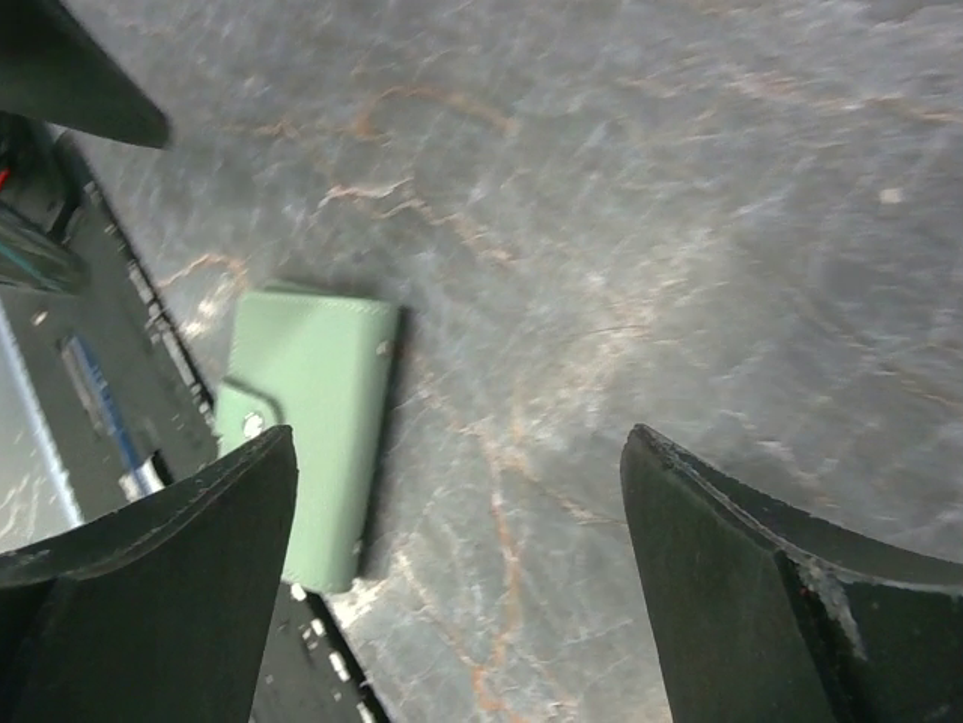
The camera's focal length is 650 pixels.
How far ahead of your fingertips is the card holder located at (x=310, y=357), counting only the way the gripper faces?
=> 7 centimetres.
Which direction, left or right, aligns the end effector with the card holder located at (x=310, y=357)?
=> Left.
